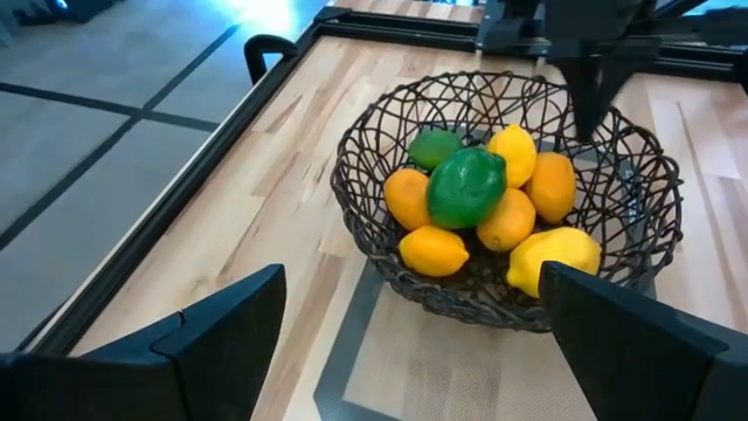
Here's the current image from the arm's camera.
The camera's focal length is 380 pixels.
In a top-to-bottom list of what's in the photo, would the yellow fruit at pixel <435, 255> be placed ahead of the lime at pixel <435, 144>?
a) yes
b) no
b) no
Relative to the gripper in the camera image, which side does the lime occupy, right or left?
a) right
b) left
a) right
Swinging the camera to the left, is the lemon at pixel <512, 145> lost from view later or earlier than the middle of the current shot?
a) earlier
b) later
a) earlier
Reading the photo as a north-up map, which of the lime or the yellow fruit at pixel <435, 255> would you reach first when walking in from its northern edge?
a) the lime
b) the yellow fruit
a) the lime
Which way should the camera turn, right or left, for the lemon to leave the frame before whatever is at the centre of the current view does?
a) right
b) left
b) left
